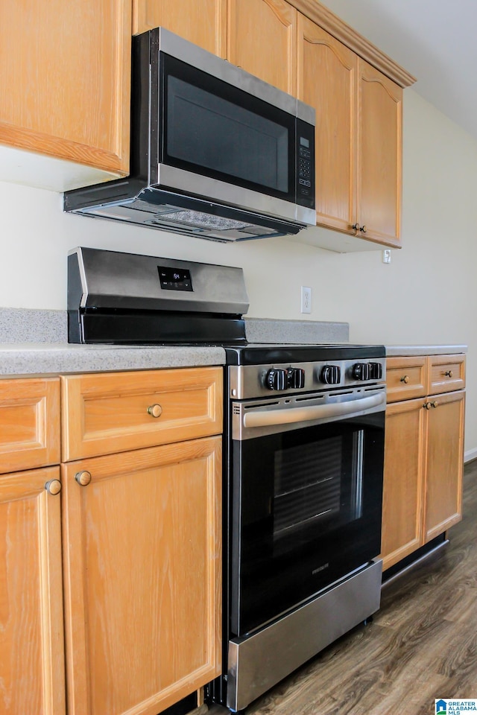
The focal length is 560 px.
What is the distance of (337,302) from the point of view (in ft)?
9.50

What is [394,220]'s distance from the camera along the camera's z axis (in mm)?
2598

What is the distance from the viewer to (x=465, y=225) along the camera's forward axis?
13.9 ft

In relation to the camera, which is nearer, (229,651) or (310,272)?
(229,651)

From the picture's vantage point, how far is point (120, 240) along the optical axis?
184 cm

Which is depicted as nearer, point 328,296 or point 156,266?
point 156,266

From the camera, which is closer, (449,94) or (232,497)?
(232,497)

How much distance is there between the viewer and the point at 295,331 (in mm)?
2504

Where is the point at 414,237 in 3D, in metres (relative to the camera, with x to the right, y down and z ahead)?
(1.11, -0.76, 3.57)

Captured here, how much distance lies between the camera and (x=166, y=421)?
4.30 ft

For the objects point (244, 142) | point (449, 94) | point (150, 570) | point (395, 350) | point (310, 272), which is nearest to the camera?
point (150, 570)

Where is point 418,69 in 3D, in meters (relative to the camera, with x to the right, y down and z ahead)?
(1.01, -1.62, 3.17)

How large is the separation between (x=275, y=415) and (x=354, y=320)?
1.65 meters

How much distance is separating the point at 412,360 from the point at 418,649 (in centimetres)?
103

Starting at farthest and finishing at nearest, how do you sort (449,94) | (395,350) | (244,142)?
(449,94), (395,350), (244,142)

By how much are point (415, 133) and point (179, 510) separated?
3060mm

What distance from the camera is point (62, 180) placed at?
1.53 metres

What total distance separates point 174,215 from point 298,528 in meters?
1.01

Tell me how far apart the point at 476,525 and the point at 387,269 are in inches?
59.0

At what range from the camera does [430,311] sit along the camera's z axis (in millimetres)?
3826

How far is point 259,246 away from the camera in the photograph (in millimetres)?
2400

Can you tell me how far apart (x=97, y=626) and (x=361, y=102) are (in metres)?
2.16

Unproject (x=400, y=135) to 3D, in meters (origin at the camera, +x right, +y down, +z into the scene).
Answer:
(0.74, -1.02, 2.59)
